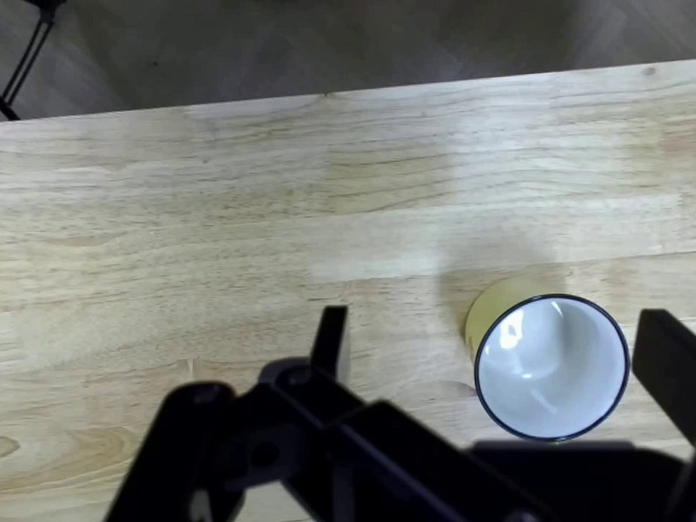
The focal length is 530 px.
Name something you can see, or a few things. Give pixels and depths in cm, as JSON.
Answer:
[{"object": "cup", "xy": [552, 368], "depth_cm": 39.4}]

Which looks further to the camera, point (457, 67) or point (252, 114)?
point (457, 67)

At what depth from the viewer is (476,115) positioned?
376 millimetres

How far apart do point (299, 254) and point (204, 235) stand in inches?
2.81

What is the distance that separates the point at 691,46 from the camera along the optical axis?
0.976 meters

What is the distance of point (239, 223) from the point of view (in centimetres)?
40.4

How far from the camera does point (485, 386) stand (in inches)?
13.20

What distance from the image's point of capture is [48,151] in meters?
0.407

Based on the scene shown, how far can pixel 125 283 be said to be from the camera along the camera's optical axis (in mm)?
420

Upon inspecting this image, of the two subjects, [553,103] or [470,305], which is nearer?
[553,103]

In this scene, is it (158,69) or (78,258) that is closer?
(78,258)

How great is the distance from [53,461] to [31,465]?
0.018m

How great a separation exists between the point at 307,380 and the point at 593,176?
1.095ft

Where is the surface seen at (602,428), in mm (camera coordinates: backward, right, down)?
(-410, 204, 134)

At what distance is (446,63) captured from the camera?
3.350ft

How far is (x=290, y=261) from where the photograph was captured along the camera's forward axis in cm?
40.7

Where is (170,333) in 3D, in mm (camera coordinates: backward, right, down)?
(-424, -136, 56)

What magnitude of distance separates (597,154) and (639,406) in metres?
0.202
